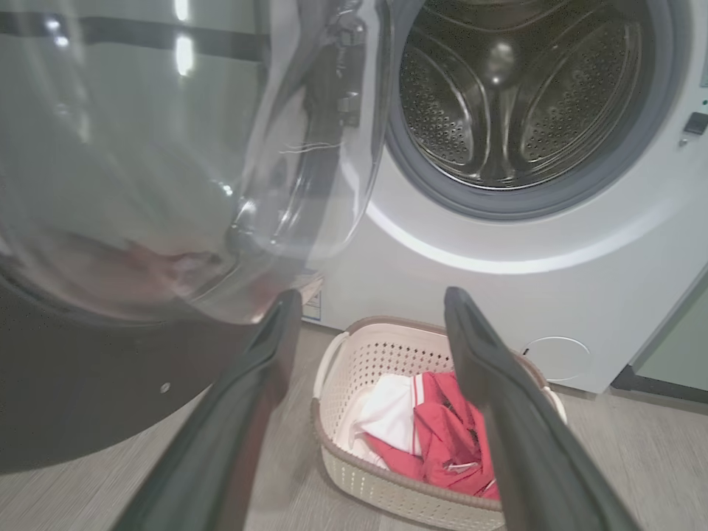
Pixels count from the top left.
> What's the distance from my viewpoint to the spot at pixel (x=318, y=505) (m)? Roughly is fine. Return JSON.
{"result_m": 0.49}
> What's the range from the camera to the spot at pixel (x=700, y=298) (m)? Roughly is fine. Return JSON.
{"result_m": 0.48}
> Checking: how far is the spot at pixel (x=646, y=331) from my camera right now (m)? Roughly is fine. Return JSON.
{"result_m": 0.52}
